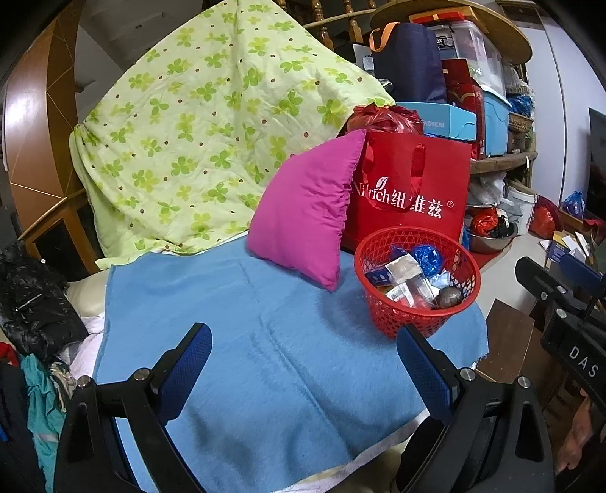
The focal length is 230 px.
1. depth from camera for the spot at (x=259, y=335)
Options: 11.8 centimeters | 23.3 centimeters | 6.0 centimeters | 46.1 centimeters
46.1 centimeters
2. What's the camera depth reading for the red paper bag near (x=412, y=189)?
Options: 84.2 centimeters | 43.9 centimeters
43.9 centimeters
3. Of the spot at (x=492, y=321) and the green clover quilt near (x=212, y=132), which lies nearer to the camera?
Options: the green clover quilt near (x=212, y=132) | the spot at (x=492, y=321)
the spot at (x=492, y=321)
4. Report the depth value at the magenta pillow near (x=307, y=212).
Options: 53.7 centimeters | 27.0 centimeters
53.7 centimeters
